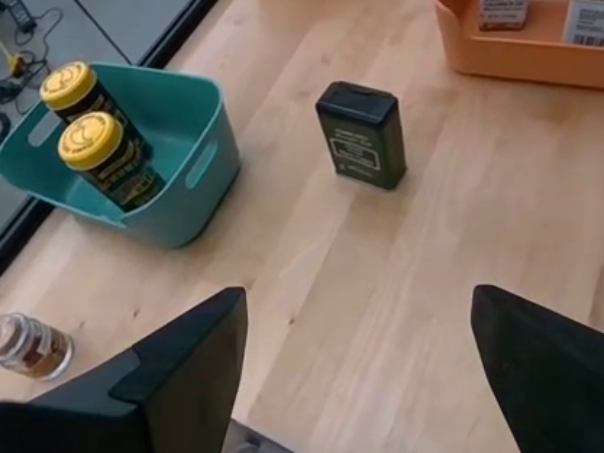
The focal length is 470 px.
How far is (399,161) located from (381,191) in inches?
1.20

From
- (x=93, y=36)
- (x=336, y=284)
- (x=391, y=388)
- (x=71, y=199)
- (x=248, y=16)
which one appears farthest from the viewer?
(x=93, y=36)

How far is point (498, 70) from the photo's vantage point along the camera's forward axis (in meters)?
0.410

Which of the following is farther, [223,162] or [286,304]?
[223,162]

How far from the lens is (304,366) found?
334mm

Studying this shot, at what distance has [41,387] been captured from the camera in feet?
1.254

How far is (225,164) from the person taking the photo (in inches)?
16.34

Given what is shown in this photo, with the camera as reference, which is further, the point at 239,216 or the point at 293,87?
the point at 293,87

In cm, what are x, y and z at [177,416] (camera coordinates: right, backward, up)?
(-1.8, -6.8, -2.8)

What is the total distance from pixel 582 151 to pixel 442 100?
0.126m

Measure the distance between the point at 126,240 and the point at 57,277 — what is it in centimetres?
7.3

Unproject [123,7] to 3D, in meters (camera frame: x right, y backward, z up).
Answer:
(-0.921, -2.430, 1.132)

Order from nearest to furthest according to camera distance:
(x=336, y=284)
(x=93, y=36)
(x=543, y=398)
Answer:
1. (x=543, y=398)
2. (x=336, y=284)
3. (x=93, y=36)

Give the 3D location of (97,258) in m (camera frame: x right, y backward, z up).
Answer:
(-0.190, -0.440, -0.030)

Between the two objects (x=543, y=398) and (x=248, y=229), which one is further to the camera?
(x=248, y=229)

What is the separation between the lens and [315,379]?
0.327 m

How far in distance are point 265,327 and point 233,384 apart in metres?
0.265

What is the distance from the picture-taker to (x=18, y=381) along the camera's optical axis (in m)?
0.391

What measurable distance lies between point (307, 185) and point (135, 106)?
0.206m

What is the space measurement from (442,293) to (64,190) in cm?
38.2

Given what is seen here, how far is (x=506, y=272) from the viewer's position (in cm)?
33.0

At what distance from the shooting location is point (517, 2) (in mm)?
420

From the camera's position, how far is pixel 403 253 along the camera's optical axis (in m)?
0.359
